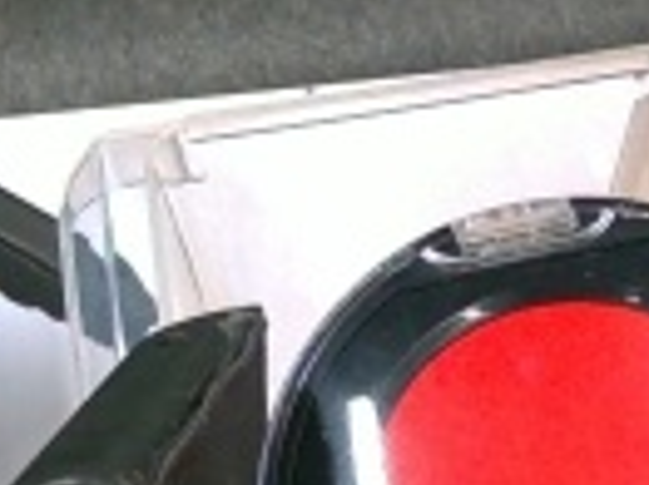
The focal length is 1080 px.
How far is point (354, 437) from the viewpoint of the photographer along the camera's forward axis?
0.086 meters

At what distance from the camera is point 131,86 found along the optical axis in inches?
42.47

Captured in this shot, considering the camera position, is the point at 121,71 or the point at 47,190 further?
the point at 121,71

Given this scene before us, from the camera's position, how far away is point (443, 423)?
8.4 centimetres

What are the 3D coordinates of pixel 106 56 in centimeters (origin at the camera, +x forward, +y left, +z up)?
(109.5, 20.5, 17.8)

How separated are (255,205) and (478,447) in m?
0.071

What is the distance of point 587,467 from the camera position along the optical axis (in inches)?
3.17

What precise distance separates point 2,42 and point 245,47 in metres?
0.232

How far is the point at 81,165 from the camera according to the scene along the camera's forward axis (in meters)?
0.136

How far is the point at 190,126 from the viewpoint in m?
0.137

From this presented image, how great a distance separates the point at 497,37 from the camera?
42.69 inches

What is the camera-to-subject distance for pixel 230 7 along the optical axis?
3.675ft

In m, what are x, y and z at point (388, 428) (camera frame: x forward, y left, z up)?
(0.085, -0.005, -0.015)

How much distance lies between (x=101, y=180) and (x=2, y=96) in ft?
3.238

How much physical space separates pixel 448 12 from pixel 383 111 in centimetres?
99.8

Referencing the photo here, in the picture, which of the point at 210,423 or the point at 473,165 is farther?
the point at 473,165

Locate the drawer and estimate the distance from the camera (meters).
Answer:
[255, 215], 0.150 meters

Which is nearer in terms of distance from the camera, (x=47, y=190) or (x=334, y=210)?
(x=334, y=210)
